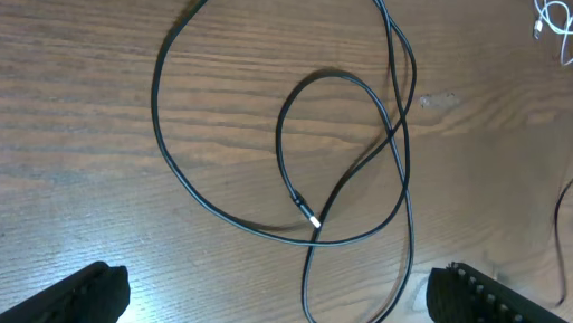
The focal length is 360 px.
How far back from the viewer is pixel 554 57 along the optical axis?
62.8 cm

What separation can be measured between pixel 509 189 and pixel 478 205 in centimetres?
8.9

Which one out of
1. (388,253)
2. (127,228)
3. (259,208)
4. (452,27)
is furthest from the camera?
(452,27)

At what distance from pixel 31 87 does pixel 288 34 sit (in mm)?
211

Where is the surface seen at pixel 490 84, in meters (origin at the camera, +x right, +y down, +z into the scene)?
(0.297, -0.112, 0.526)

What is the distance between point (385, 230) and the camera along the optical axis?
0.427 metres

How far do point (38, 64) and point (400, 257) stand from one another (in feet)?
1.344

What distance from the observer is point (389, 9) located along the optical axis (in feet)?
1.331

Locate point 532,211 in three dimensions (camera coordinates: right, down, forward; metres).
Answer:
(0.417, 0.085, 0.618)

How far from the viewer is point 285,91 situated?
0.341m

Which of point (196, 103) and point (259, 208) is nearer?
point (196, 103)

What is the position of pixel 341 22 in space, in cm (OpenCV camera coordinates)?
(5.6, -14.2, 37.1)

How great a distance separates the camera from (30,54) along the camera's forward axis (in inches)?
9.18

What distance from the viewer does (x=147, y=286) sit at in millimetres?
285

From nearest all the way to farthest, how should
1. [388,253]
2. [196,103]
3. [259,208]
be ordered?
[196,103], [259,208], [388,253]

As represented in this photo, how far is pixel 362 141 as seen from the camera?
39.7 centimetres

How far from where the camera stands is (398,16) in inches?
16.30

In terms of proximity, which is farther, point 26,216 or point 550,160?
point 550,160

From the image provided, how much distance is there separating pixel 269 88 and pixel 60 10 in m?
0.169

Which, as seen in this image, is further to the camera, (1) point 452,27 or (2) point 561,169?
(2) point 561,169

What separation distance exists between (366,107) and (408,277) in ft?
0.717

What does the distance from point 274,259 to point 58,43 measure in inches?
9.78

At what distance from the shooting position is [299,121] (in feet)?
1.153
